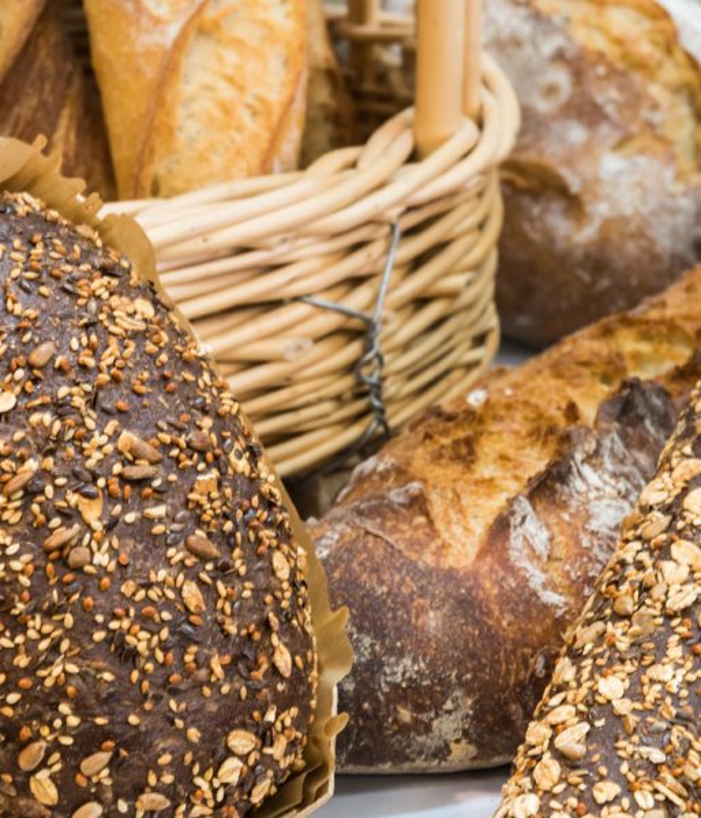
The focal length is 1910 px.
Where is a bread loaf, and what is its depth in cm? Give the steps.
Pixel: (628, 671)
Edge pixels: (587, 814), (697, 389)
Apparent size = sqrt((697 - 587)^2 + (814 - 389)^2) = 439 px
True size: about 14.0 cm
Distance = focal length * true size / apparent size = 1910 * 14.0 / 439 = 60.9 cm
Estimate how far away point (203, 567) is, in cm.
56.6
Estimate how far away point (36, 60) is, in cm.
79.2
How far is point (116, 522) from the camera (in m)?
0.55
